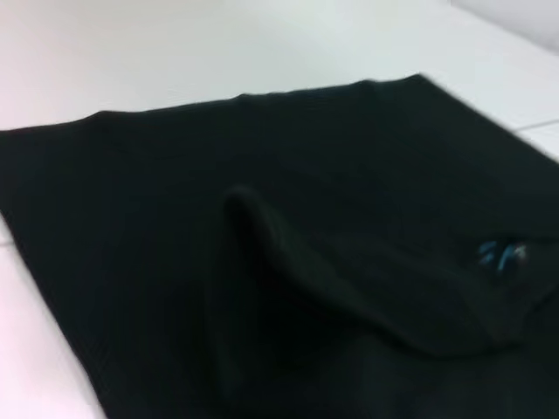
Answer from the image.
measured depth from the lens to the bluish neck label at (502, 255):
401 mm.
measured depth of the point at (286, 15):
768 mm.
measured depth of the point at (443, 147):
524 mm.
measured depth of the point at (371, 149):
494 mm.
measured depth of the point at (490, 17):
982 mm.
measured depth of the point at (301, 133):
493 mm.
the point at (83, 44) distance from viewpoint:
562 mm.
